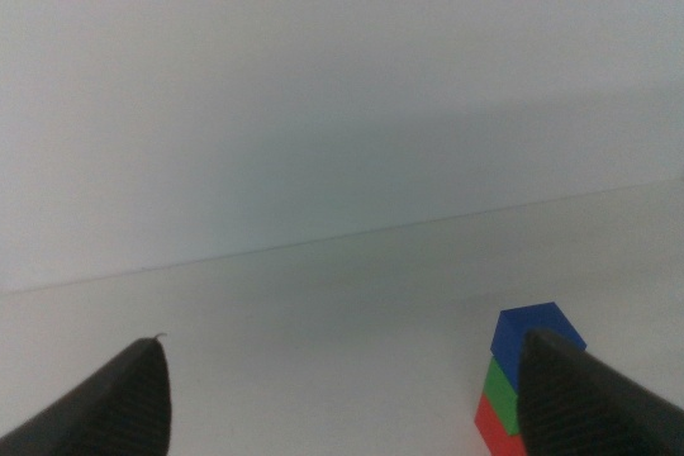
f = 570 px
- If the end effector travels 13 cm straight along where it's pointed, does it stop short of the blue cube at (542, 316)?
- Yes
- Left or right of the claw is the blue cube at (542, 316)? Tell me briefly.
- Right, as far as I can tell.
